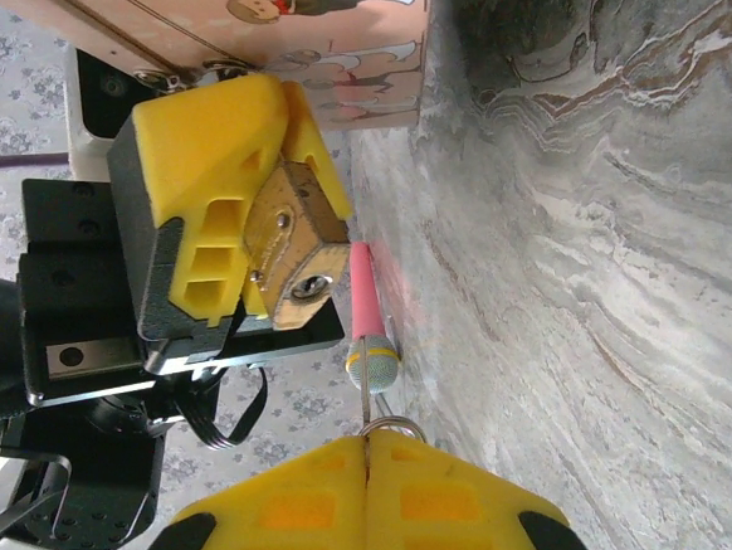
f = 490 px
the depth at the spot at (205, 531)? around 6.0 cm
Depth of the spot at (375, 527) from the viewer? around 6.1 cm
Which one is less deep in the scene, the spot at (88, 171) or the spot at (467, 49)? the spot at (88, 171)
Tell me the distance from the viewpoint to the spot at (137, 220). around 9.9 cm
